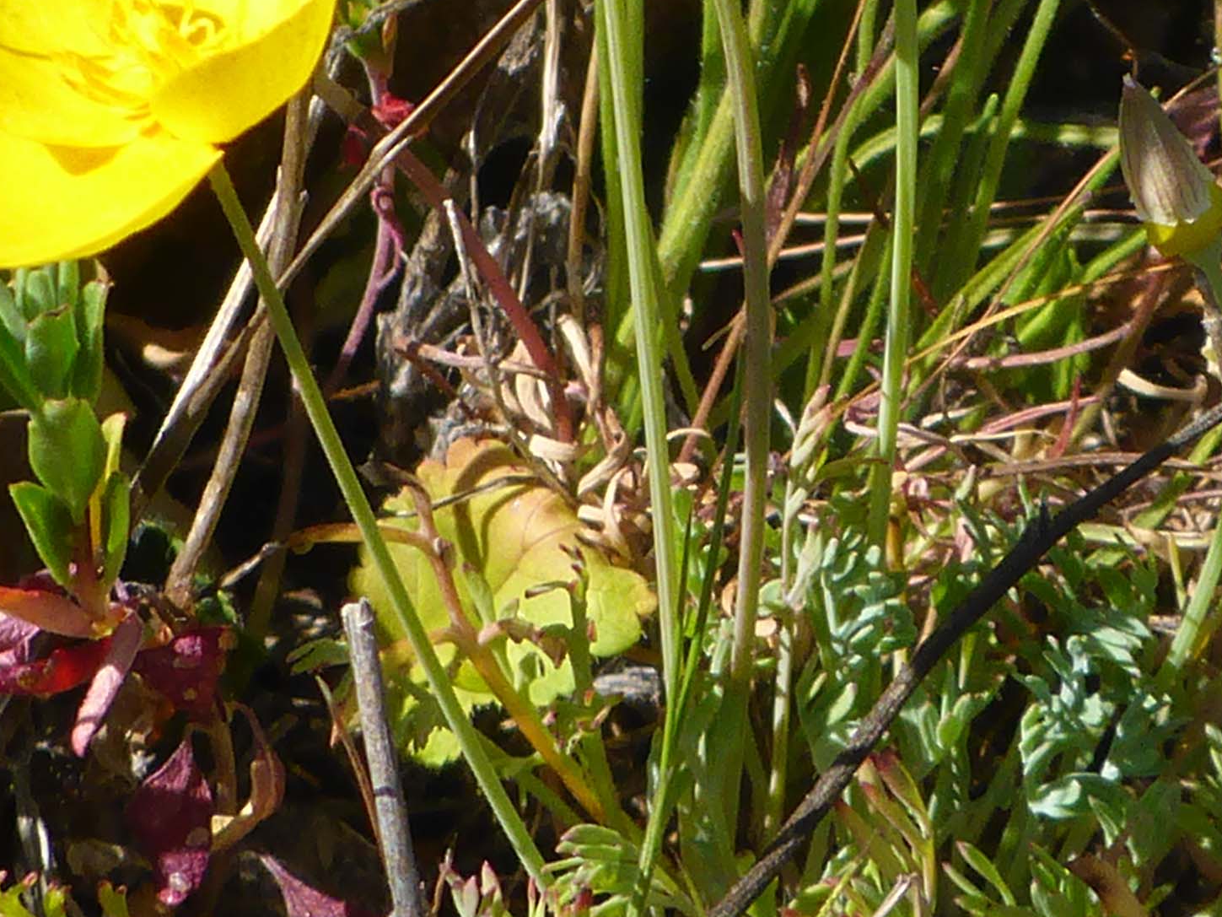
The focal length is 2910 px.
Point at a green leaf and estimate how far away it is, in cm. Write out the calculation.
Location: (504, 579)
Edge pixels: (422, 463), (578, 687)
Span in the image = sqrt((578 - 422)^2 + (687 - 463)^2) = 273 px
Physical span: about 1.9 cm
Depth = focal length * physical span / span in the image = 2910 * 1.9 / 273 = 20.3 cm
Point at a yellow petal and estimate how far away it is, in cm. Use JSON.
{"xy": [46, 193], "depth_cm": 15.4}
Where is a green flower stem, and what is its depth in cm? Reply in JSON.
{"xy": [745, 139], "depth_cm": 14.4}
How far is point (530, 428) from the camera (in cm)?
20.6
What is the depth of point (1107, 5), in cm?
24.4
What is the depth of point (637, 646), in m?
0.197
